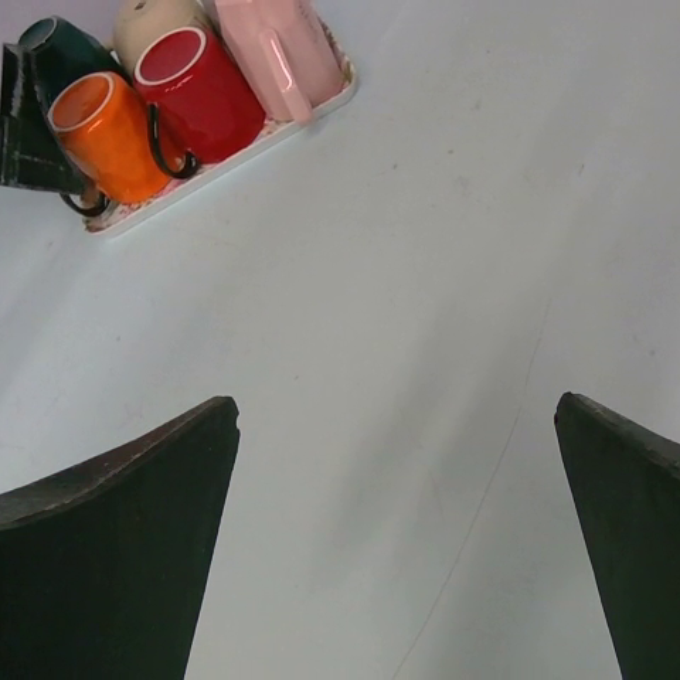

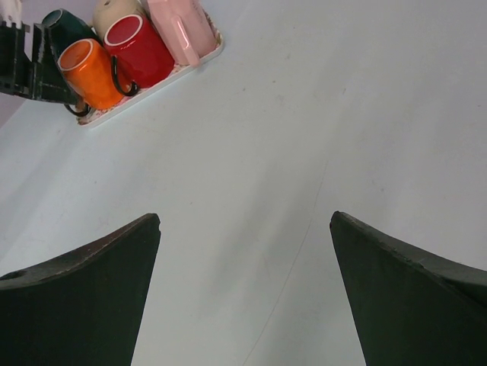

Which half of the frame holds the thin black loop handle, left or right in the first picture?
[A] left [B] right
A
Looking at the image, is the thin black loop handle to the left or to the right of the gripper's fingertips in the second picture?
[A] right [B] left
B
